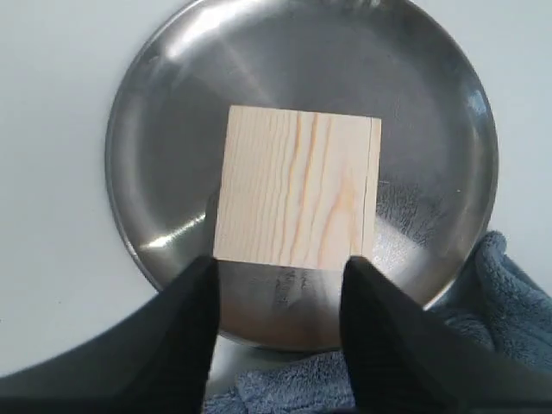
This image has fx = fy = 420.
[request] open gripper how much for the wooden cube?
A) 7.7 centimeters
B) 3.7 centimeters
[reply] A) 7.7 centimeters
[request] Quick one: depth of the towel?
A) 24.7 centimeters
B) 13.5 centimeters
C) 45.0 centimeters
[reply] A) 24.7 centimeters
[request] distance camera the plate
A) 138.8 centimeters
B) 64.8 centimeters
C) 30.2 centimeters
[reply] C) 30.2 centimeters
